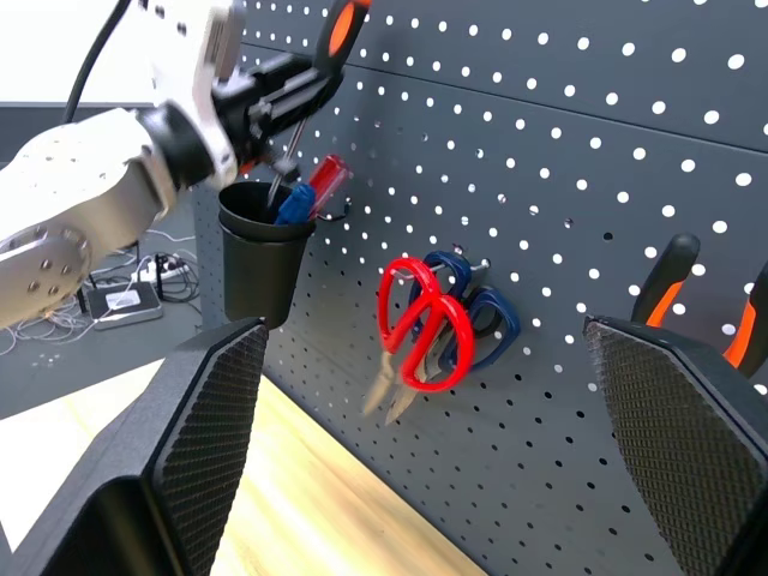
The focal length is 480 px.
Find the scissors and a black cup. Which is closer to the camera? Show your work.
Scissors: at (444, 306), depth ≈ 29.0 cm
Black cup: at (262, 251), depth ≈ 36.6 cm
Depths: 29.0 < 36.6
Answer: scissors
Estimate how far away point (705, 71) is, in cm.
20.6
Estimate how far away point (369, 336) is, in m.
0.435
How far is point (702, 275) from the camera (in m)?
0.230
